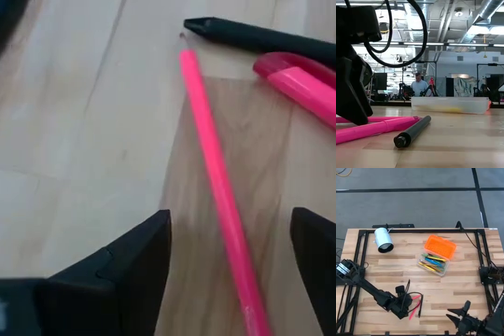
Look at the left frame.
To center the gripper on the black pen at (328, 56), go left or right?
right
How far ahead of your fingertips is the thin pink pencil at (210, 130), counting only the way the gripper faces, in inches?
approximately 0.9 in
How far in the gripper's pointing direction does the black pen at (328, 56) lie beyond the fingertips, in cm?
approximately 3.2 cm
